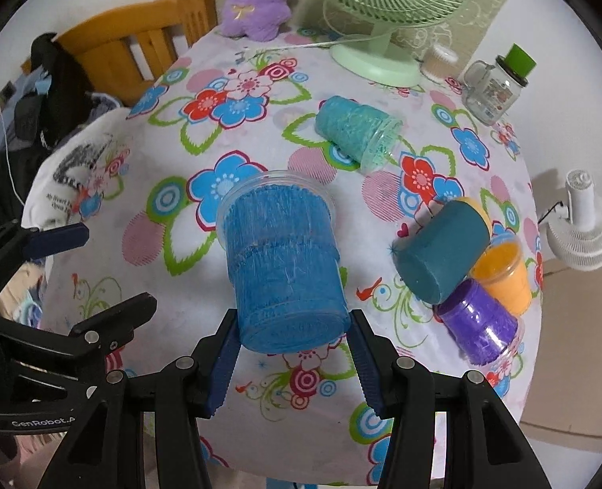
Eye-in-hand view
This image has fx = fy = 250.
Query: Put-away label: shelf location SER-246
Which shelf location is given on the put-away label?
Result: SER-246
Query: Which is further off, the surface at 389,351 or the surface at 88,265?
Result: surface at 88,265
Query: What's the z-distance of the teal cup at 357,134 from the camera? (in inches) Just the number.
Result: 8.5
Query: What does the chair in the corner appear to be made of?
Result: It appears to be made of wood.
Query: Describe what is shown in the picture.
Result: A black gripper is around a blue cup above a table with a flowery cloth, where more colourful cups, a jar and a pale green fan sit.
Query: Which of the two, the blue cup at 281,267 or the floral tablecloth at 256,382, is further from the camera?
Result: floral tablecloth
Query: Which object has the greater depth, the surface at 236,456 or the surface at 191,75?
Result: surface at 191,75
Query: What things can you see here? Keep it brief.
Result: Colourful cups, fans, a glass jar, a flowery cloth, a purple toy, a wooden chair, black gripper
